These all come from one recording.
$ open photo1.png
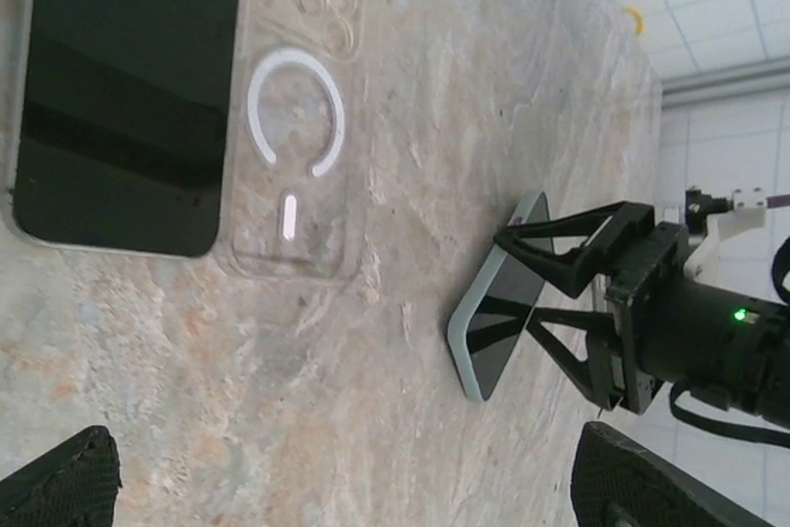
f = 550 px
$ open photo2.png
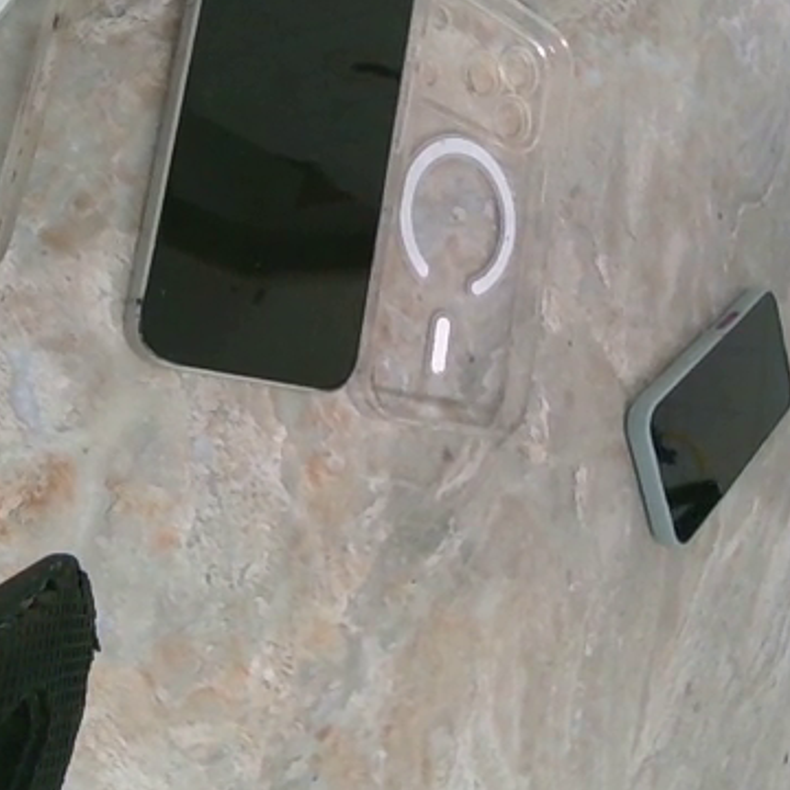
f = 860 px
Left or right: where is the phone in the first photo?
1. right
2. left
2
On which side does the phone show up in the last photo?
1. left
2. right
1
